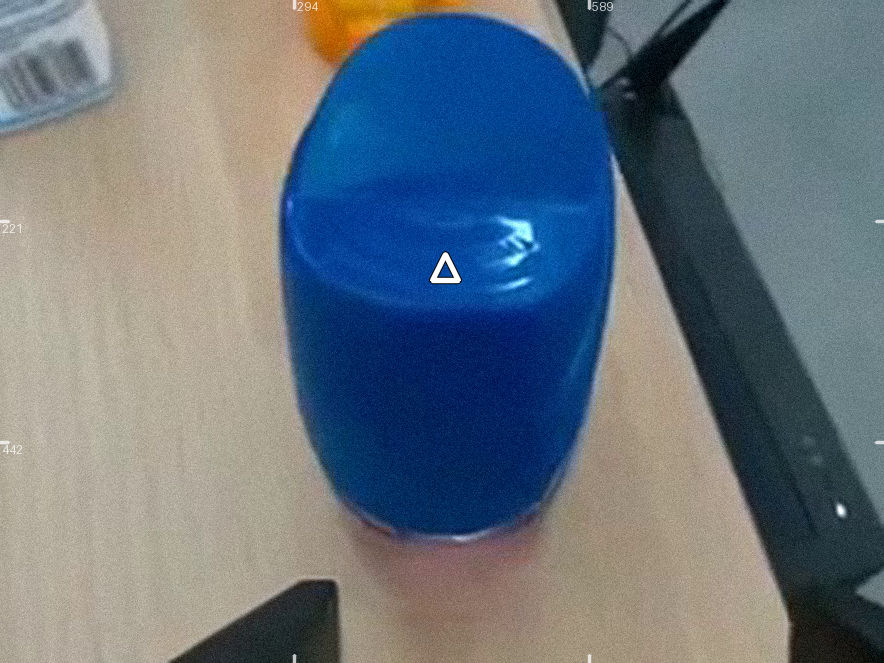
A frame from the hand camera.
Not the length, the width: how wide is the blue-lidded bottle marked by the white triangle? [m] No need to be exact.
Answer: approximately 0.04 m
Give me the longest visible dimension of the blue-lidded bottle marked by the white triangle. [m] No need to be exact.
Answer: approximately 0.07 m
